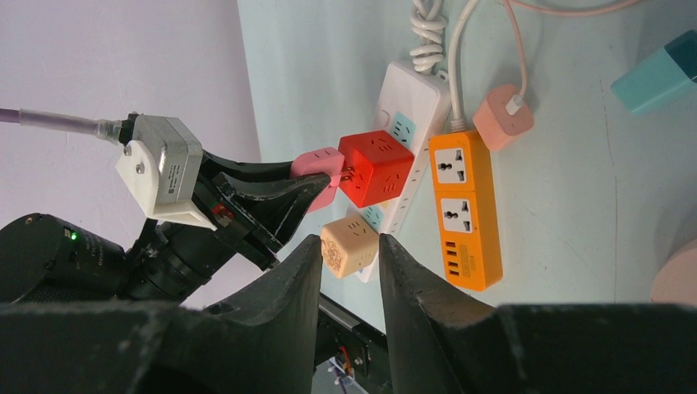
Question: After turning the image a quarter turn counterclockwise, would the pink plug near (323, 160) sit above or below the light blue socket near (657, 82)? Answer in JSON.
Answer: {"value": "below"}

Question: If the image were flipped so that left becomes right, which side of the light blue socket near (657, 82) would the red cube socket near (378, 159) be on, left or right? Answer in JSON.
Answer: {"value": "right"}

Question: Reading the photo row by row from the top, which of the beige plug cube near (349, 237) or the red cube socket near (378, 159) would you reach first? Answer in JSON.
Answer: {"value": "the red cube socket"}

